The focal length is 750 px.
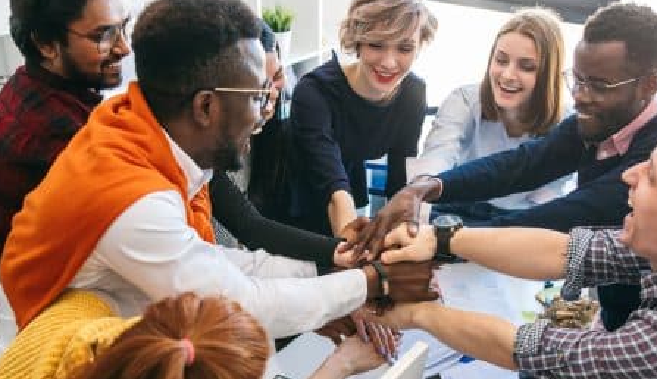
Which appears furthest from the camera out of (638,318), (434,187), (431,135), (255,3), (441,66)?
(441,66)

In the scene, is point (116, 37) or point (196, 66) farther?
point (116, 37)

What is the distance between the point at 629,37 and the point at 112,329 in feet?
4.80

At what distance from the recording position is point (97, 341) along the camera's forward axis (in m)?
1.04

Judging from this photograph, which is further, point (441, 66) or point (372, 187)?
point (441, 66)

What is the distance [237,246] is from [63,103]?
69cm

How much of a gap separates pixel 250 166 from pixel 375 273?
812 millimetres

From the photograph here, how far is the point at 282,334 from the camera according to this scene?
1531mm

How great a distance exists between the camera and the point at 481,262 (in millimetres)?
1779

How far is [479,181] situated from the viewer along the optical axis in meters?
2.22

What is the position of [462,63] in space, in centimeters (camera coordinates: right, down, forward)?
(81, -75, 458)

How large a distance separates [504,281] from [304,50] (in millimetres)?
1670

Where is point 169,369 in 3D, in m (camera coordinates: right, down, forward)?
(-0.20, 0.23, 0.94)

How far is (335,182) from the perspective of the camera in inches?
90.4

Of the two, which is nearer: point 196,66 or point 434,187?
point 196,66

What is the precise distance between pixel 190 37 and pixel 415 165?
4.01 ft

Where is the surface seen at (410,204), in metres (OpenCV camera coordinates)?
(0.22, 0.04, 2.02)

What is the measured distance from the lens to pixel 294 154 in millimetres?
2413

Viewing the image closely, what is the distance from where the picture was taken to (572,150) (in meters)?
2.22

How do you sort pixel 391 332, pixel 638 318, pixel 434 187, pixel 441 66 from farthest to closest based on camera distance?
pixel 441 66
pixel 434 187
pixel 391 332
pixel 638 318

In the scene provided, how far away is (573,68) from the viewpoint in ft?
6.52

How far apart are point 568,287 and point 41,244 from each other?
1.07 meters

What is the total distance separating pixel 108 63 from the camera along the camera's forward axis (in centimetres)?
186
